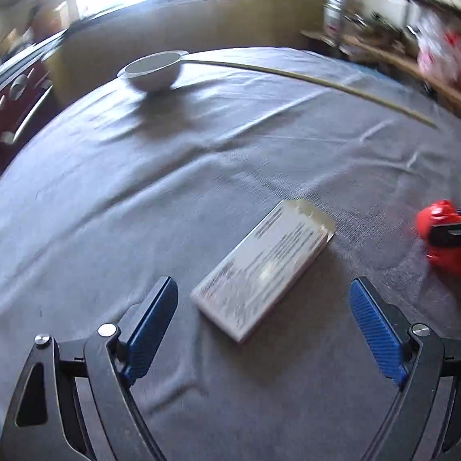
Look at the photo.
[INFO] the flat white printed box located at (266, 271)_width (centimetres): 4.7
